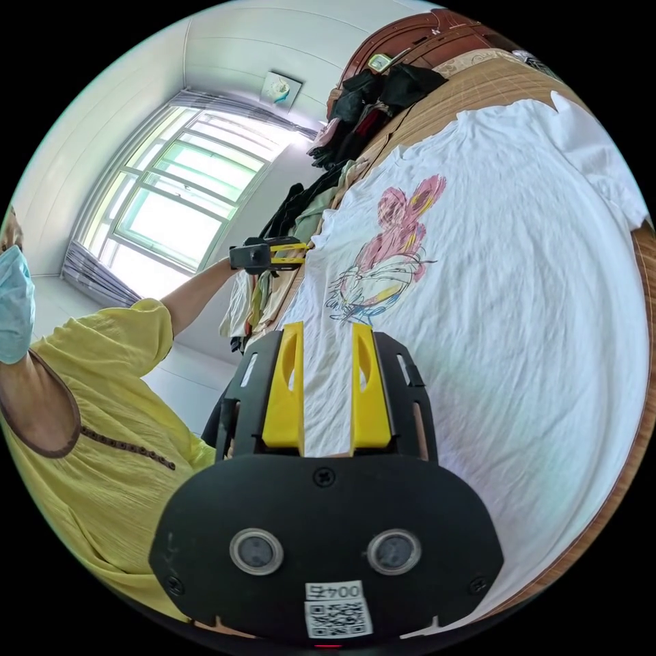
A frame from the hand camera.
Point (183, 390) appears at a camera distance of 53.1 inches.
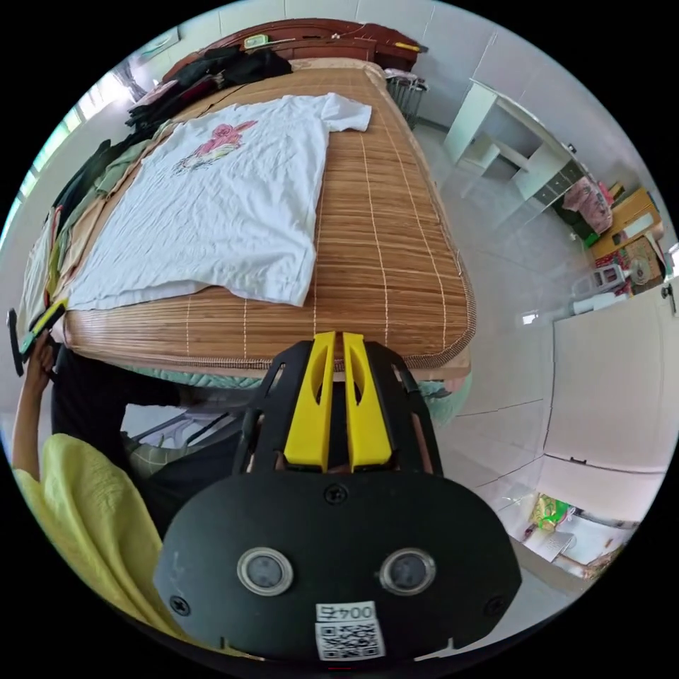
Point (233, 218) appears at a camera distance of 8.7 inches.
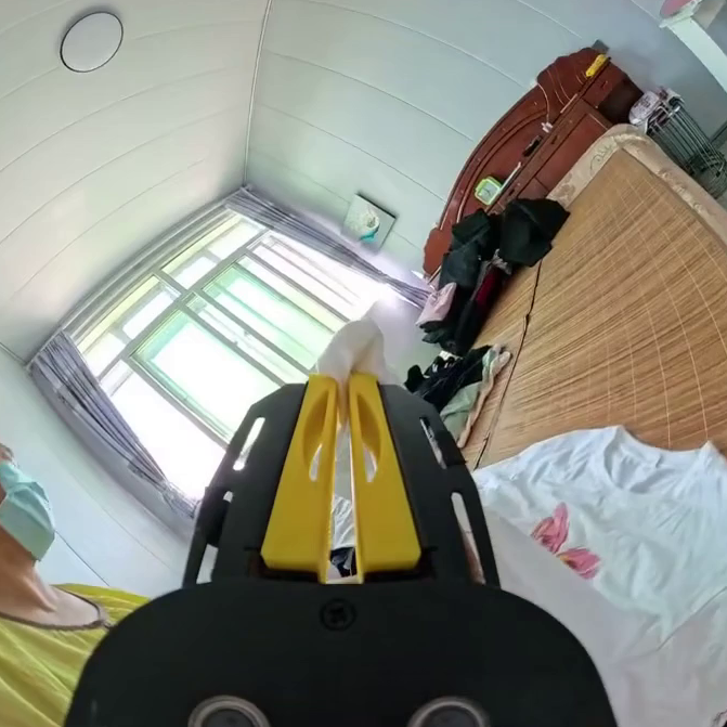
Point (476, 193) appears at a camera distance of 74.9 inches.
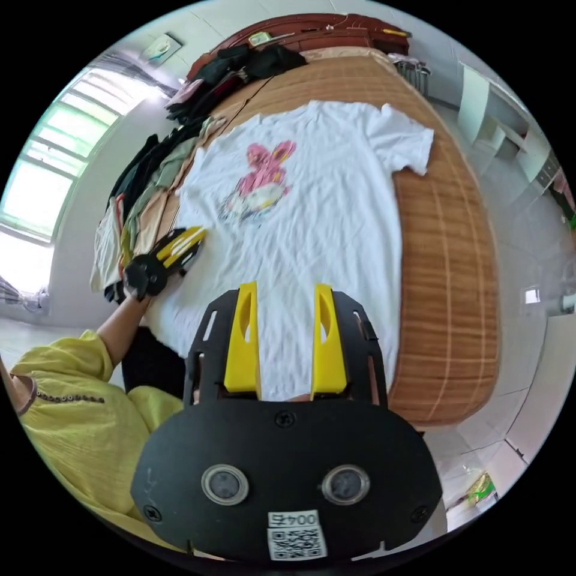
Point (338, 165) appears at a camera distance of 10.7 inches.
